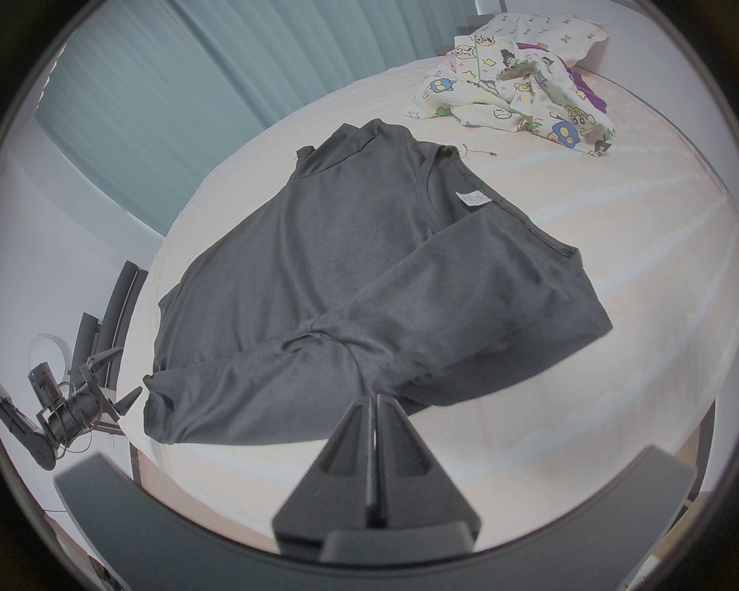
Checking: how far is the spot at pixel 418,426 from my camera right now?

0.105 meters.

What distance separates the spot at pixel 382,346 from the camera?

0.121 meters.

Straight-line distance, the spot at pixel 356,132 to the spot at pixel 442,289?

0.310 meters.

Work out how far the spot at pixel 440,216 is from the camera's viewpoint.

0.159 meters.

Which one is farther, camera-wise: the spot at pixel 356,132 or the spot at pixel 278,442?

The spot at pixel 356,132.

